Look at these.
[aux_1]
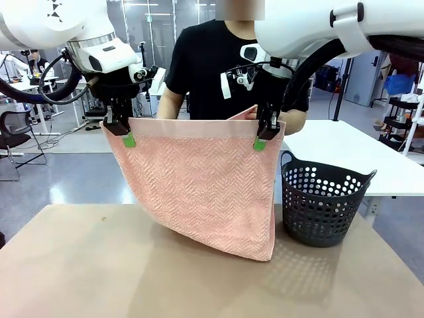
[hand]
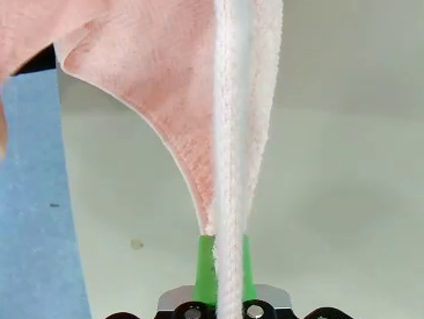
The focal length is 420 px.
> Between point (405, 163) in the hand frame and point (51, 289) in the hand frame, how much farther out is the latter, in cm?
139.4 cm
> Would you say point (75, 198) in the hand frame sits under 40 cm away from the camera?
No
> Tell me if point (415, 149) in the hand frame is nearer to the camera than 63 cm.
Yes
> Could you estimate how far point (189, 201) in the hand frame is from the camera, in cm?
55.8 cm
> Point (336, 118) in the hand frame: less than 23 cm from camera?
No
